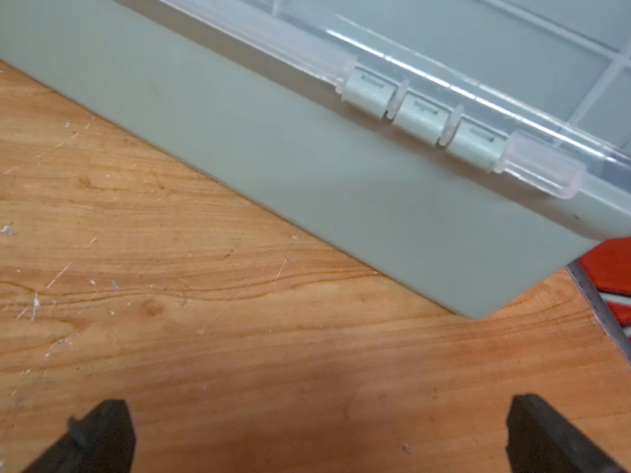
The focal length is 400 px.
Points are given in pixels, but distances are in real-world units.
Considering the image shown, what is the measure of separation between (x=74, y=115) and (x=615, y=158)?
0.944 feet

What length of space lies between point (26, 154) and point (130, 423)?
190mm

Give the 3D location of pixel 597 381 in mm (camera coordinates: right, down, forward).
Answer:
(158, 74, 230)

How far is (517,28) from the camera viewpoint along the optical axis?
0.129 m

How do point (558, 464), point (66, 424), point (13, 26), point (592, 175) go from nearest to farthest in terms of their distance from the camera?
1. point (558, 464)
2. point (592, 175)
3. point (66, 424)
4. point (13, 26)

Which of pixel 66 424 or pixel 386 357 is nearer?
pixel 66 424

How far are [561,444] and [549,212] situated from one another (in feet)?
0.297

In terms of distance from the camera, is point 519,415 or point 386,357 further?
point 386,357

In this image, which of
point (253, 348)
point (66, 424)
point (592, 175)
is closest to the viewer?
point (592, 175)

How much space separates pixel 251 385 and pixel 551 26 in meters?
0.173

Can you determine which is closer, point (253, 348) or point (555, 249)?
point (555, 249)

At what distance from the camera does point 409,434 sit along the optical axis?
18.8cm

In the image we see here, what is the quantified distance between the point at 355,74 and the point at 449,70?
3.8 cm

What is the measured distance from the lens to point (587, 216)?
140 millimetres

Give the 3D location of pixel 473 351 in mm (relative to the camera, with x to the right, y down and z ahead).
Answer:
(86, 57, 223)

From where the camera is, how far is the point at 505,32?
0.430 ft

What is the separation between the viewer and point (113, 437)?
0.310 ft

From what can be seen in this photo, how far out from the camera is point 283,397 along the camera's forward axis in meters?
0.184

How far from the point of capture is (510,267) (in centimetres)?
18.1

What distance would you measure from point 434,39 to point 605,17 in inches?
2.06

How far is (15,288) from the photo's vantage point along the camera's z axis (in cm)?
18.1

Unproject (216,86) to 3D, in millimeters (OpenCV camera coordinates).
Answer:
(-46, -66, 182)

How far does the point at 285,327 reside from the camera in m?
0.203
